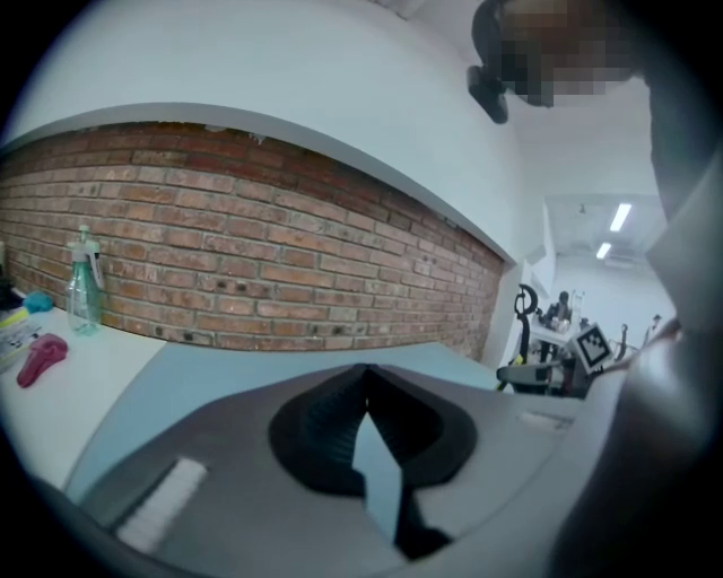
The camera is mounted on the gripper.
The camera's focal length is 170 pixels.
In the real scene, the point at (232,383) and the point at (397,292) are separated by 64.8 cm, point to point.
Measured from the camera, the closer of the point at (237,206) and the point at (232,383) is the point at (232,383).
Between the point at (488,225) and the point at (460,321), the distance is 63.2 cm.
Taking depth into account, the point at (403,256) and the point at (260,335) are 61.7 cm apart.
The distance from the camera to the point at (488,225) is 80.5 cm.
